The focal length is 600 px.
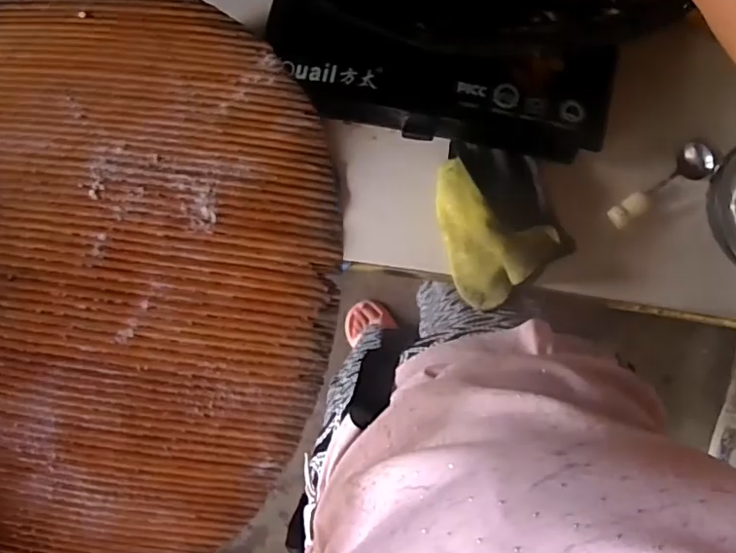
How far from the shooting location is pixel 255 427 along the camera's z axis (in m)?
0.326

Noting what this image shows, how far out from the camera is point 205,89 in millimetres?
341

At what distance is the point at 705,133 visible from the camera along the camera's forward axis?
0.526 metres

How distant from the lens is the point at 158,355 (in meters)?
0.322

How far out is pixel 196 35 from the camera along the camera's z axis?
345 mm

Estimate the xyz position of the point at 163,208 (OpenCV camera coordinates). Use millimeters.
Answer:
(-119, -40, 331)

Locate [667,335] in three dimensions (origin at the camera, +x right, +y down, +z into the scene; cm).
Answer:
(71.9, 13.4, 131.2)

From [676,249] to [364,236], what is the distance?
1.043 feet

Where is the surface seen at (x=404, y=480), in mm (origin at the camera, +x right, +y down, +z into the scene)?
(18, 111, 313)

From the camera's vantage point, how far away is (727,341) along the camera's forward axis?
1.325 m

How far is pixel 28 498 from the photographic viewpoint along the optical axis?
0.295m

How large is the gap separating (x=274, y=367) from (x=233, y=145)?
129mm

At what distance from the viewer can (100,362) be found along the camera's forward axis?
31.5 centimetres

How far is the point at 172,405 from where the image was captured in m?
0.320
